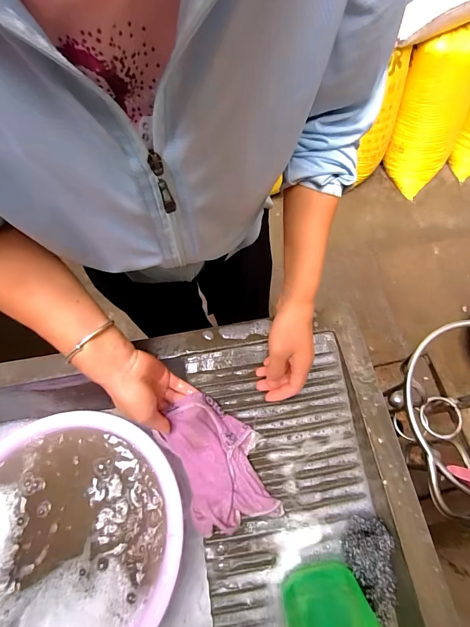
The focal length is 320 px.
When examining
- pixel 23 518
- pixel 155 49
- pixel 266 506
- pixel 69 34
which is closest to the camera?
pixel 69 34

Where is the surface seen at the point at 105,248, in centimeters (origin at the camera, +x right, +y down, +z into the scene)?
(-11.7, -6.0, 31.1)

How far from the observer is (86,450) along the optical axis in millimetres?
532

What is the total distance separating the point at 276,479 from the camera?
17.54 inches

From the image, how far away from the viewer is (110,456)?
1.715ft

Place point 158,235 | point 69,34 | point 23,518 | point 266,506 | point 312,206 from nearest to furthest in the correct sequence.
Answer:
point 69,34 → point 158,235 → point 312,206 → point 266,506 → point 23,518

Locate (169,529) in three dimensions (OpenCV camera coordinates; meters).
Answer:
(-0.090, 0.308, 0.474)

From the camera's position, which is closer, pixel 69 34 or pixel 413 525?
pixel 69 34

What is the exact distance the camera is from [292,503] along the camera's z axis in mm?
432

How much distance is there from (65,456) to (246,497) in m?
0.294

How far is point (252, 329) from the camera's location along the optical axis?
486 mm

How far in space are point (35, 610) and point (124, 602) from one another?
0.389 ft

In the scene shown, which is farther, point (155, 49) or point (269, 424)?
point (269, 424)

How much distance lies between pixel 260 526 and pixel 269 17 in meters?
0.519

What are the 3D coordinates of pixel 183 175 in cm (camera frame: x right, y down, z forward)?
(-3.5, -10.0, 23.9)

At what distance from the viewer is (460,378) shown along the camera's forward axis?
49.10 inches

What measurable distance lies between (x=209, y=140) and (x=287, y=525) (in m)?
0.459

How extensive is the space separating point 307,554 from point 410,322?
1184 mm

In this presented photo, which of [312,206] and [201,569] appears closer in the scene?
[312,206]

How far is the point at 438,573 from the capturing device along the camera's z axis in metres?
0.343

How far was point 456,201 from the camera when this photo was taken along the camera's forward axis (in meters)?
1.608

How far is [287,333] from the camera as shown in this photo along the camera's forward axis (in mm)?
371

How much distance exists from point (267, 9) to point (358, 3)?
0.243 ft
